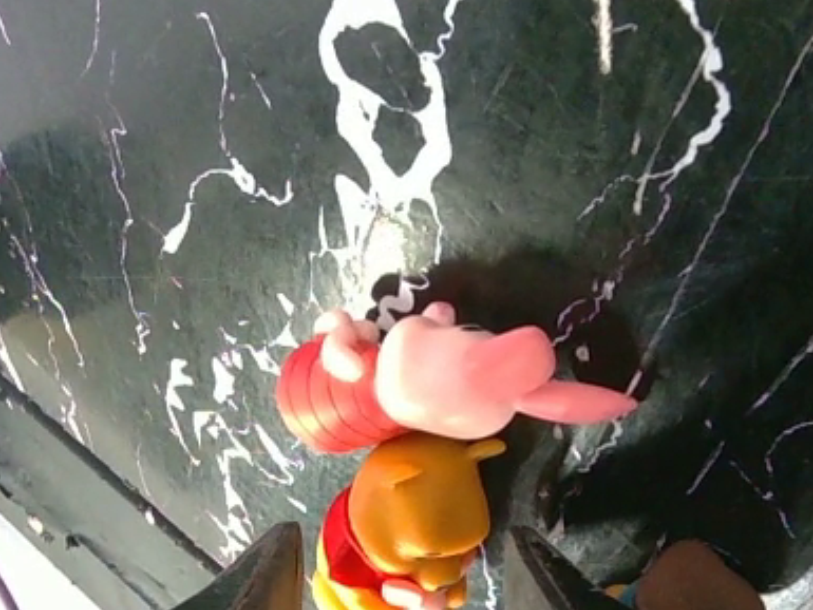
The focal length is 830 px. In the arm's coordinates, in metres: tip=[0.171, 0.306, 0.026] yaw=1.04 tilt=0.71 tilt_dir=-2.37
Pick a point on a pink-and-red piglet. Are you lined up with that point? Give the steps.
Pink-and-red piglet: pixel (436, 378)
Going straight down, the gripper lands at: (401, 536)
Offset right in the picture ≈ 0.008 m
Offset up in the picture ≈ 0.038 m
Picture right, in the arm's axes = (cos(yaw), sin(yaw)) = (cos(1.04), sin(1.04)) = (0.506, 0.862)
Picture up, in the arm's axes = (-sin(yaw), cos(yaw)) = (-0.862, 0.506)
Move = offset right · picture right + offset up · picture up = 0.008 · (0.506, 0.862) + 0.038 · (-0.862, 0.506) = (-0.029, 0.026) m
Goal = tip + move = (0.171, 0.306) + (-0.029, 0.026) = (0.142, 0.332) m
Distance to move = √((-0.029)² + 0.026²) = 0.039 m
Lined up (within 0.02 m)? 0.039 ≥ 0.02, so no
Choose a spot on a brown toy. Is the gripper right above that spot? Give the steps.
Brown toy: pixel (700, 600)
Going straight down, the gripper lands at: (401, 536)
Offset right in the picture ≈ 0.051 m
Offset up in the picture ≈ 0.015 m (measured in the arm's xy plane; from this camera angle, the point appears below the landing spot)
Picture right, in the arm's axes = (cos(yaw), sin(yaw)) = (cos(1.04), sin(1.04)) = (0.506, 0.862)
Picture up, in the arm's axes = (-sin(yaw), cos(yaw)) = (-0.862, 0.506)
Move = offset right · picture right + offset up · picture up = 0.051 · (0.506, 0.862) + 0.015 · (-0.862, 0.506) = (0.013, 0.052) m
Goal = tip + move = (0.171, 0.306) + (0.013, 0.052) = (0.184, 0.358) m
Distance to move = √(0.013² + 0.052²) = 0.054 m
Lined up (within 0.02 m)? 0.054 ≥ 0.02, so no
